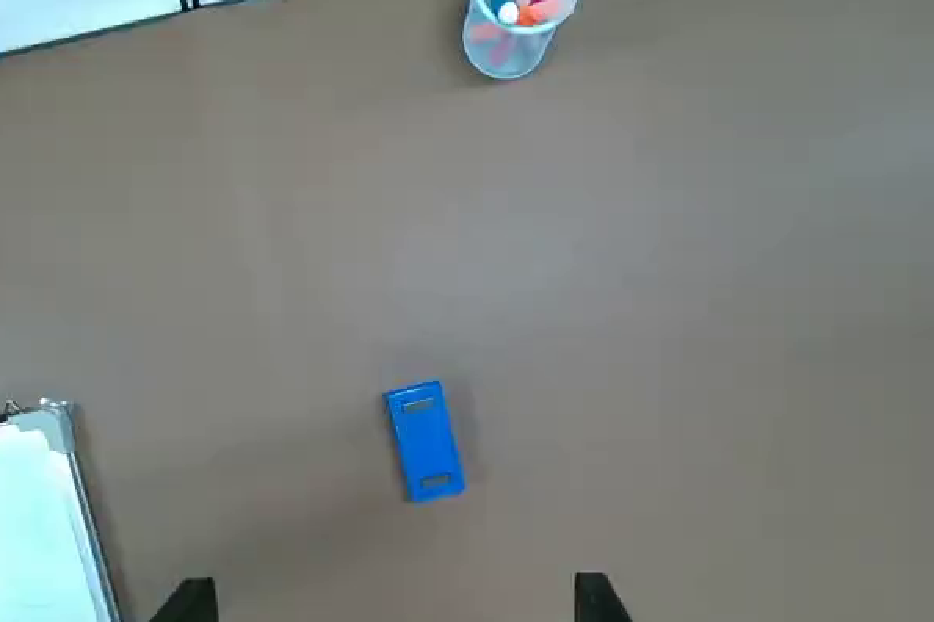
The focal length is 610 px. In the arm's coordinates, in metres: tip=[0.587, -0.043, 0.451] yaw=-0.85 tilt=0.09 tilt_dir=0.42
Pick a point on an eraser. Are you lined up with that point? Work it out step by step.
Eraser: pixel (425, 439)
Going straight down, the gripper lands at: (415, 411)
Error right in the picture ≈ 0.009 m
Error up in the picture ≈ -0.026 m
Picture right, in the arm's axes = (cos(yaw), sin(yaw)) = (cos(-0.85), sin(-0.85)) = (0.660, -0.751)
Picture up, in the arm's axes = (-sin(yaw), cos(yaw)) = (0.751, 0.660)
Move = error right * picture right + error up * picture up = 0.009 * (0.660, -0.751) + (-0.026) * (0.751, 0.660) = (-0.014, -0.024) m
New position = tip + move = (0.587, -0.043) + (-0.014, -0.024) = (0.573, -0.067) m
Distance to move = sqrt((-0.014)^2 + (-0.024)^2) = 0.028 m
Lined up (within 0.02 m)? 0.028 >= 0.02, so no
